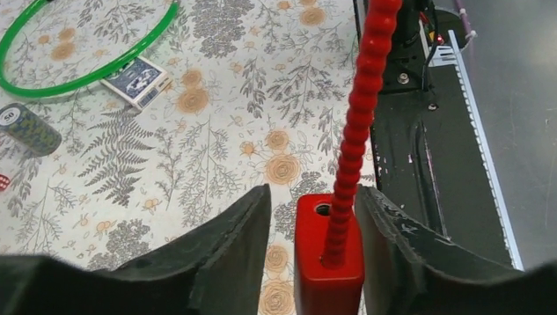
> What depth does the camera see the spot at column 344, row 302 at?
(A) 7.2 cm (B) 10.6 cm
B
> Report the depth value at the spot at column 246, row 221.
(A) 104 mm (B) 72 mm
A
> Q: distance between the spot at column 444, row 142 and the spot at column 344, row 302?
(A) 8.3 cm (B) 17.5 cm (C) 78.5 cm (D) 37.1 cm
D
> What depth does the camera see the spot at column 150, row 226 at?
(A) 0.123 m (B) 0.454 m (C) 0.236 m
B
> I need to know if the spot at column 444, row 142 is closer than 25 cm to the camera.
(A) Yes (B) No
B
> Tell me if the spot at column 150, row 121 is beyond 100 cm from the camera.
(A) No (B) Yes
A
